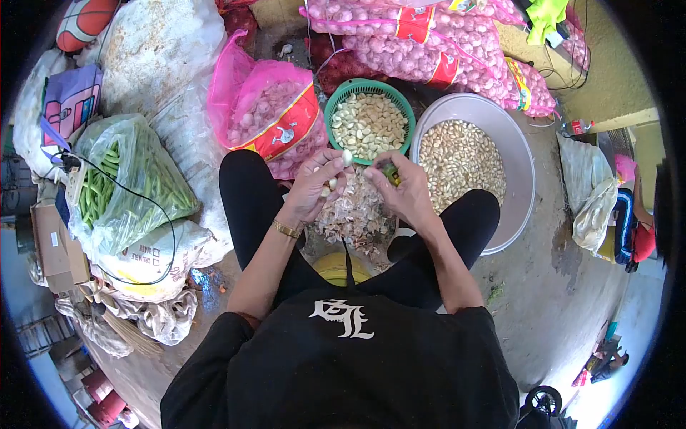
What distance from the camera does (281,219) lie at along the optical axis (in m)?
0.344

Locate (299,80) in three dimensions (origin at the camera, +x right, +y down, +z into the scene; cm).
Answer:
(-9.5, -36.3, 51.1)

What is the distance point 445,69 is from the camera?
58.2 centimetres

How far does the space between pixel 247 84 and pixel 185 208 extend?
372 millimetres

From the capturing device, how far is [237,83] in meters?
0.485

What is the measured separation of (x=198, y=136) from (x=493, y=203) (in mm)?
682

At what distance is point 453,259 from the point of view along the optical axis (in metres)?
0.314

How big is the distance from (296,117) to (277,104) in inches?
3.50

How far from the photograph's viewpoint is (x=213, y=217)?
1.850 feet

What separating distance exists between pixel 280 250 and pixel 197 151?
340mm

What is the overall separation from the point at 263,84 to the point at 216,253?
0.552 m

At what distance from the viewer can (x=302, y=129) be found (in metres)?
0.541

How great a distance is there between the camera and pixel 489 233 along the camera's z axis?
0.382 meters

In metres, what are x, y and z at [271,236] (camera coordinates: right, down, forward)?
(-0.102, 0.034, 0.344)

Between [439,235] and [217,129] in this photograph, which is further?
[217,129]

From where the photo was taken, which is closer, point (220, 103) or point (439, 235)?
point (439, 235)

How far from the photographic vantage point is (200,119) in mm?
421

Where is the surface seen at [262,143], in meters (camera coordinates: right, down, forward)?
(-0.189, -0.187, 0.533)

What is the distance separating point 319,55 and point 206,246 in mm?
792

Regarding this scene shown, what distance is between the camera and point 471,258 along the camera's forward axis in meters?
0.405
